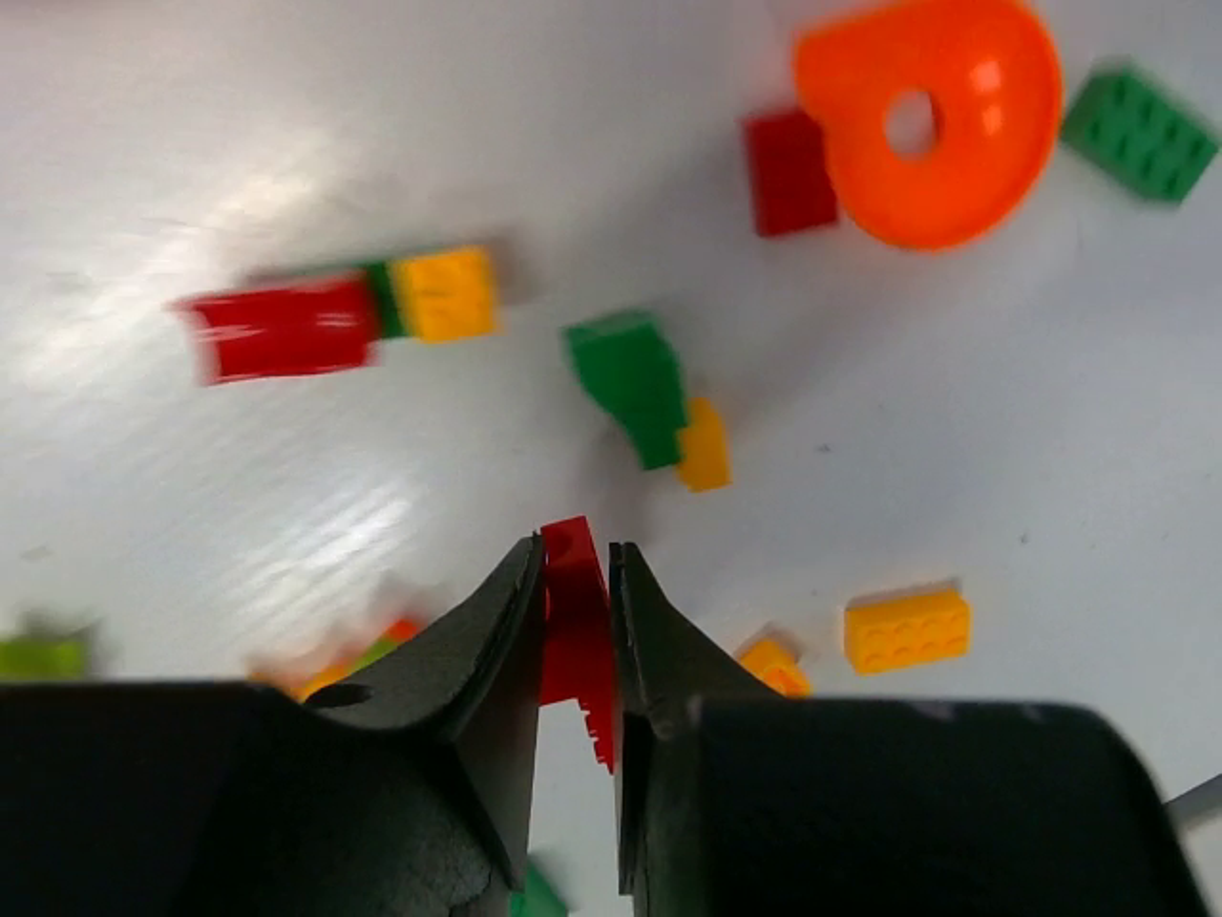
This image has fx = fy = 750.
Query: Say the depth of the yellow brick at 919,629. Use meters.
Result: 0.199 meters
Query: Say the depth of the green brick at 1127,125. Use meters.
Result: 0.154 meters
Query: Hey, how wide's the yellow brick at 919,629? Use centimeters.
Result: 1.8 centimeters
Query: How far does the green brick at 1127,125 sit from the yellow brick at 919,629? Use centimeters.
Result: 12.6 centimeters
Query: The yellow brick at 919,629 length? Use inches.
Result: 1.3 inches
